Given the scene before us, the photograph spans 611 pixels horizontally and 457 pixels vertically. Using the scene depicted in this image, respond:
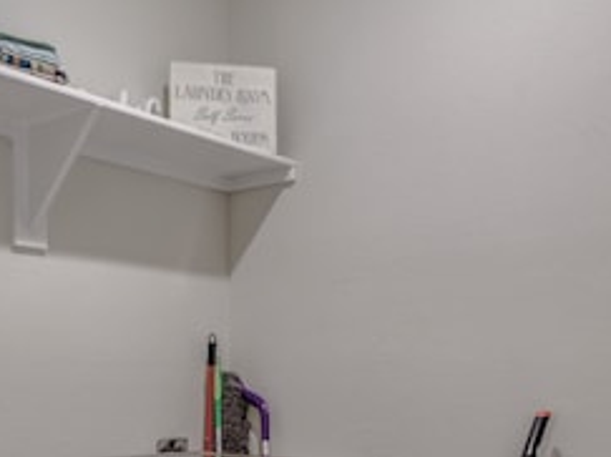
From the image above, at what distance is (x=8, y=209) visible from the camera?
194cm

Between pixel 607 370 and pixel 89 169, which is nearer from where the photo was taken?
pixel 607 370

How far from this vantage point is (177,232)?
91.8 inches

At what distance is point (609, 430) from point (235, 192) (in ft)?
4.13

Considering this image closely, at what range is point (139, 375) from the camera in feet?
7.06

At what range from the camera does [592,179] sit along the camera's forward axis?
1.86m

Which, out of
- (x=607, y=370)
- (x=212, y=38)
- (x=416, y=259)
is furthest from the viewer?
(x=212, y=38)

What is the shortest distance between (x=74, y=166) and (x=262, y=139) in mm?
507

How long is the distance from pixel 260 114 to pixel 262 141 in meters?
0.08

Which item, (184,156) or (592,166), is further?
(184,156)

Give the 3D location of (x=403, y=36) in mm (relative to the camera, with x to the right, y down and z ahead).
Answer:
(251, -480, 2220)

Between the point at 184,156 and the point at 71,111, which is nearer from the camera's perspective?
the point at 71,111

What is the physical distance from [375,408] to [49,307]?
2.76 feet

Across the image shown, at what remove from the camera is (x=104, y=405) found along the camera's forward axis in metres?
2.05

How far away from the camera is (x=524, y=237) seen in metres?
1.94

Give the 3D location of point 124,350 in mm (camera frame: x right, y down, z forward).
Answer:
(-464, 317, 2127)

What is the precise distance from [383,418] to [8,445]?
2.95 feet

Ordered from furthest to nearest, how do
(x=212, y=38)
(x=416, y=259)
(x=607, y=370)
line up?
(x=212, y=38), (x=416, y=259), (x=607, y=370)

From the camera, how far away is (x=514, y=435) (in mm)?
1871

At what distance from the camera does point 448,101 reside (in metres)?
2.11

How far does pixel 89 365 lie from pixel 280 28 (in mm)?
1108

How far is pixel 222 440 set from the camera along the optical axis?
224cm

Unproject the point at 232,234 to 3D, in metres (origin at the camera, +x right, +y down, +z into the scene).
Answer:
(-0.21, 0.03, 2.49)
